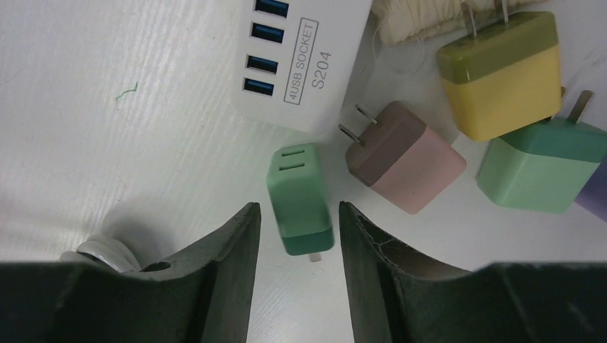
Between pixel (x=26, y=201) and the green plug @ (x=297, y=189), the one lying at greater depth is pixel (x=26, y=201).
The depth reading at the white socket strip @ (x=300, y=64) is 12 centimeters.
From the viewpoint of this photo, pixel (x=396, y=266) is 7 centimeters away.
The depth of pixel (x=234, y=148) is 18 centimeters.
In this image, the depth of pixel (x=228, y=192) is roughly 19 centimeters.
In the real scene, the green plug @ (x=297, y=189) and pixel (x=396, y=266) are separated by 7 centimeters, point to point.
